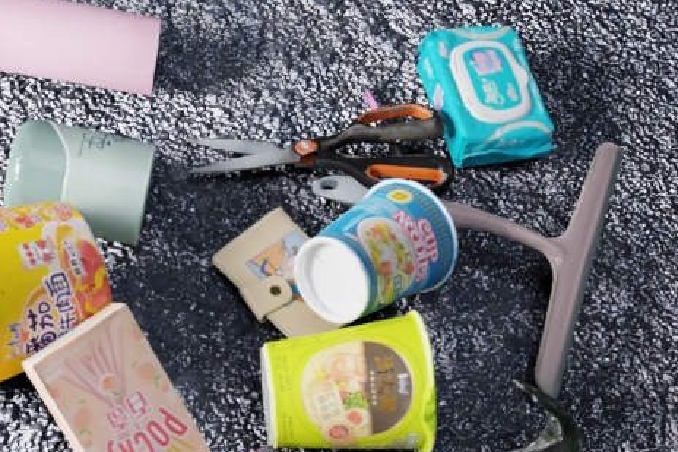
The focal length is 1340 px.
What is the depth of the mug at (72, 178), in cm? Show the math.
Edge pixels: (7, 163), (147, 195)
Real span ~ 11.4 cm
Apparent span = sqrt((147 - 7)**2 + (195 - 163)**2) = 144 px
Distance from the camera = focal length * real span / apparent span = 1340 * 11.4 / 144 = 106.1 cm
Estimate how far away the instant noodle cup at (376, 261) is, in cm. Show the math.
Edge pixels: (297, 290), (449, 214)
Real span ~ 13.4 cm
Apparent span = sqrt((449 - 297)**2 + (290 - 214)**2) = 170 px
Distance from the camera = focal length * real span / apparent span = 1340 * 13.4 / 170 = 105.6 cm
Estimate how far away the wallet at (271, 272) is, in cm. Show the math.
Edge pixels: (249, 227), (331, 331)
Real span ~ 10.8 cm
Apparent span = sqrt((331 - 249)**2 + (331 - 227)**2) = 132 px
Distance from the camera = focal length * real span / apparent span = 1340 * 10.8 / 132 = 109.6 cm
